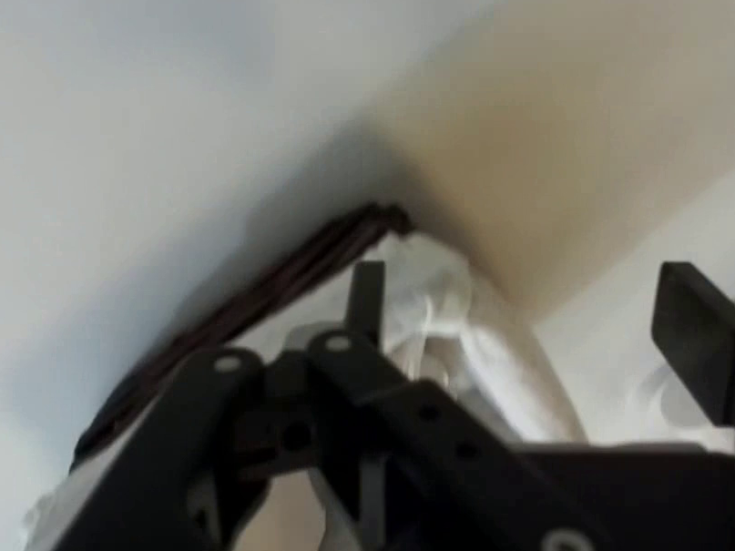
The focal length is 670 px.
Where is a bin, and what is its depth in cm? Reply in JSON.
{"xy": [246, 301], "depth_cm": 26.2}
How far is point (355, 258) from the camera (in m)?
0.238
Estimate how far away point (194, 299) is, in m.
0.276
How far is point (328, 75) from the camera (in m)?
0.247
